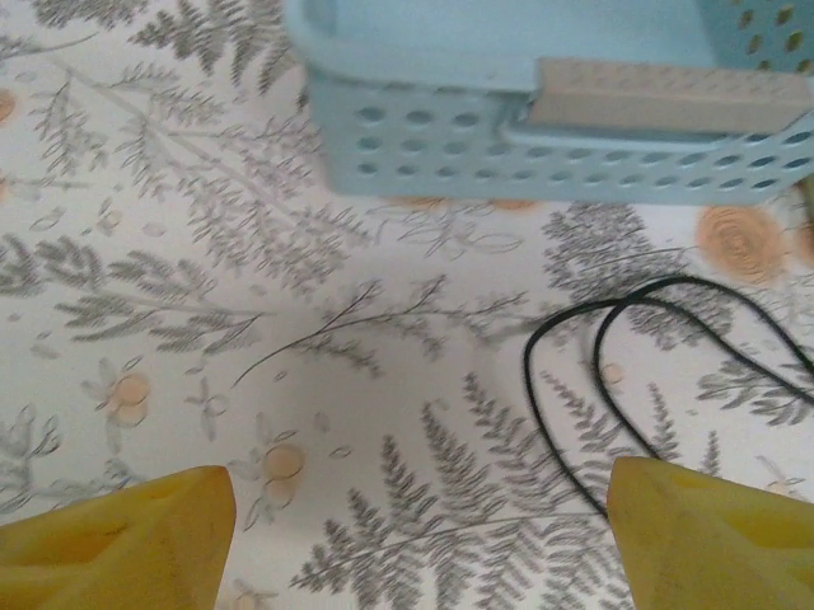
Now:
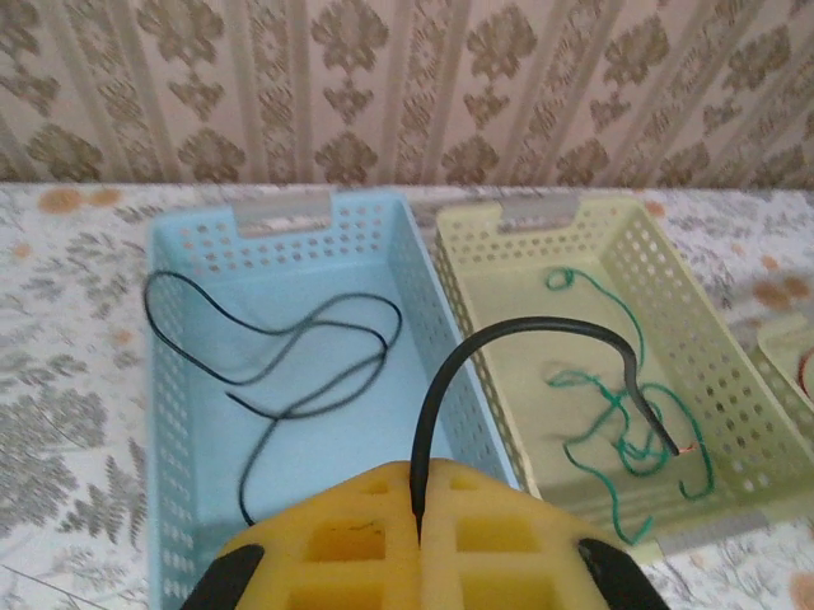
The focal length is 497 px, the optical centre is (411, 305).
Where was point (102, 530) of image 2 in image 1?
[193, 55]
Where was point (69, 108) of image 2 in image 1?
out of view
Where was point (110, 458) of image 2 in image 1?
out of view
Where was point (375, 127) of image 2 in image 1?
out of view
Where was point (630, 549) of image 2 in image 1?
on the gripper
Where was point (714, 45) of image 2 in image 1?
out of view
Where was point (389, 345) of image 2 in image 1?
out of view
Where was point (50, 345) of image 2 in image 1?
out of view
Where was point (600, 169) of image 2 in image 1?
out of view
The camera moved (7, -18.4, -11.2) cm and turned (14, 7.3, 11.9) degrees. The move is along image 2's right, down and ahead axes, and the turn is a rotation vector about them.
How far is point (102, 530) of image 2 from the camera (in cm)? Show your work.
In image 1: (193, 55)
Lens distortion: small
Without the rotation = (193, 55) rotated by (-14, -7.3, -11.9) degrees = (98, 235)
Parallax in y = 235 - 530 = -295 px
Pixels from centre = 235 - 305 = -70 px
Depth = (focal length · move down - pixels from centre · move ahead) / parallax = (497 · (-18.4) - (-70) · (-11.2)) / (-295) = (-9144.8 - 784) / (-295) = -9928.8 / (-295) = 33.7 cm
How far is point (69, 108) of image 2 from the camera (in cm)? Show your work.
In image 1: out of view, so can't triangulate
Estimated depth ≈ 45.8 cm
